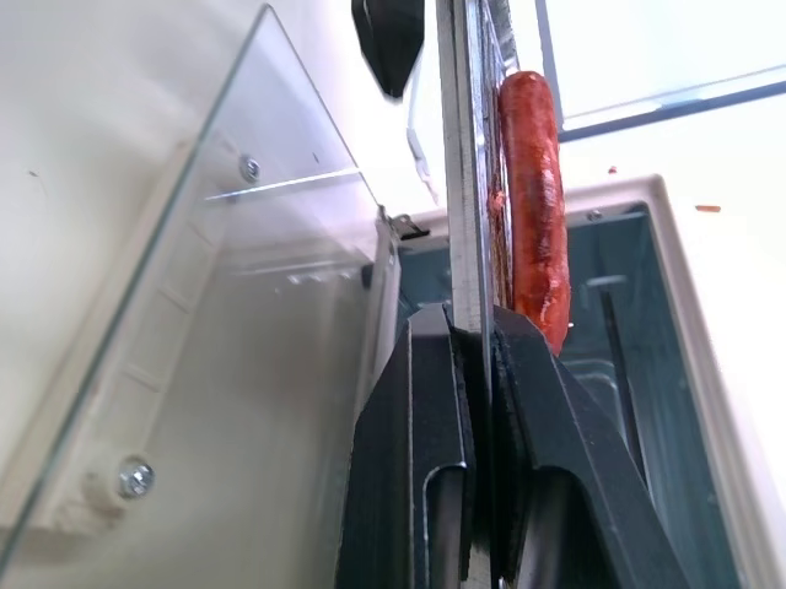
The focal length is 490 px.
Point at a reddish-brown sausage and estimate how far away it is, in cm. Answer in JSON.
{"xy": [542, 281], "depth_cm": 12.0}
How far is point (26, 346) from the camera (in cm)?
13.2
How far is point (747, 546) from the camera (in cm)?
15.4
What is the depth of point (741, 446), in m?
0.169
